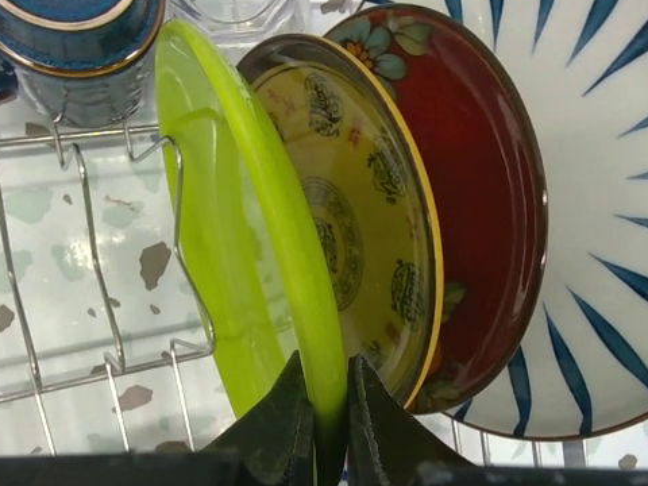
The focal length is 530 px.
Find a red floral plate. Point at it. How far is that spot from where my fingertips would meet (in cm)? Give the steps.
Where the fingertips would meet: pixel (332, 365), depth ≈ 14.9 cm
Red floral plate: pixel (454, 93), depth ≈ 17.8 cm
Ahead = object depth − fingertip depth = 17.8 − 14.9 = 2.9 cm
Right of the fingertips ≈ 4.1 cm
Down from the fingertips ≈ -8.8 cm
Total distance = √(ahead² + right² + down²) = √(2.9² + 4.1² + (-8.8)²) = 10.1 cm
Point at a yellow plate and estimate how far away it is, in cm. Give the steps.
Location: (340, 124)
Edge pixels: (299, 35), (427, 369)
Span in pixels = √((427 − 299)² + (369 − 35)²) = 358 px
Actual span ≈ 11.7 cm
Depth = focal length × actual span ÷ span in pixels = 530 × 11.7 ÷ 358 = 17.3 cm
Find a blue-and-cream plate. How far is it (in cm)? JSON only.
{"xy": [631, 64], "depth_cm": 16.8}
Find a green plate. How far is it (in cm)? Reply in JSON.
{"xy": [255, 265], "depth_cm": 19.6}
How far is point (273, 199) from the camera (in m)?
0.102
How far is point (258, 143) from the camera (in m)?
0.105
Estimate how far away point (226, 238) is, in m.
0.206
